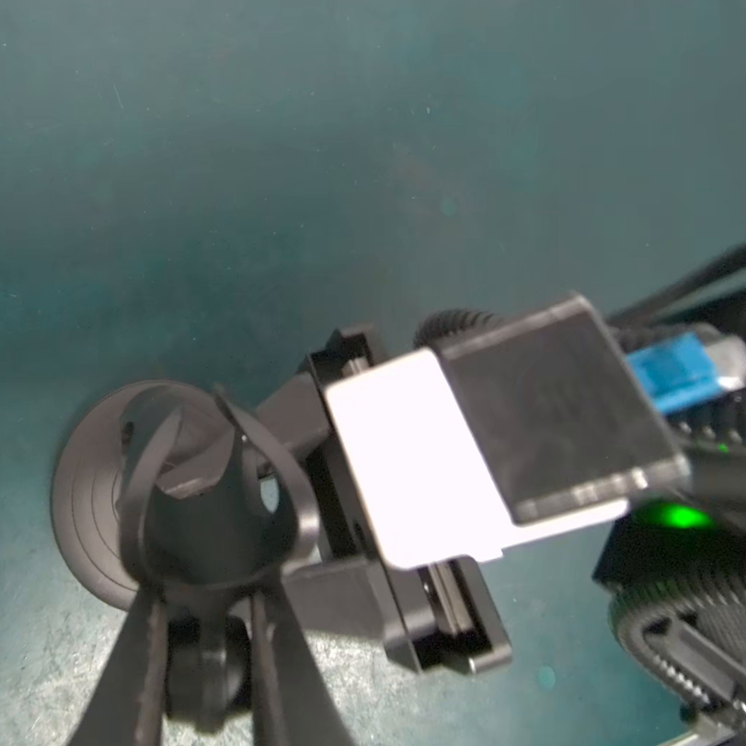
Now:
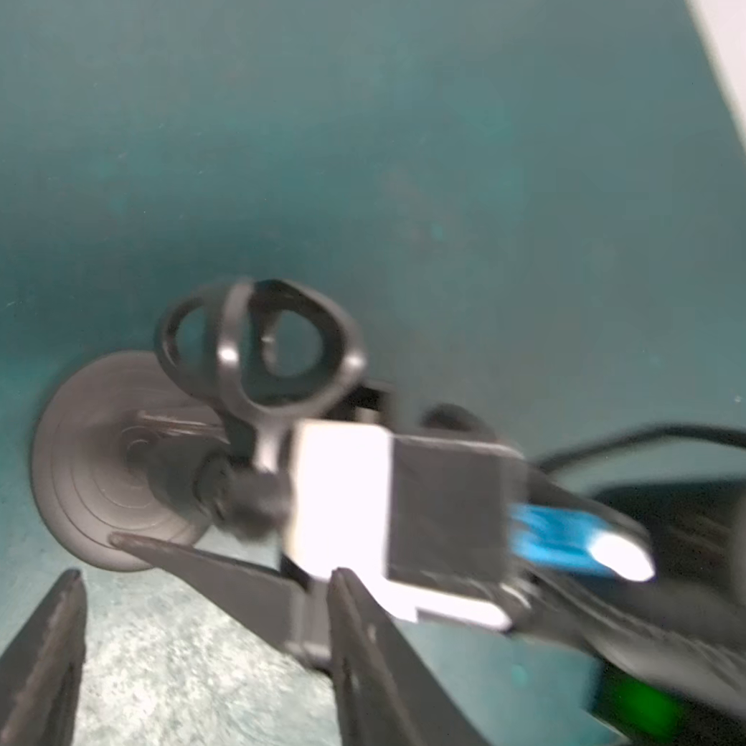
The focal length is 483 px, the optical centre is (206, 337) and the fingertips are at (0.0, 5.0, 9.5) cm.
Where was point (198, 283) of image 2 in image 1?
[192, 270]
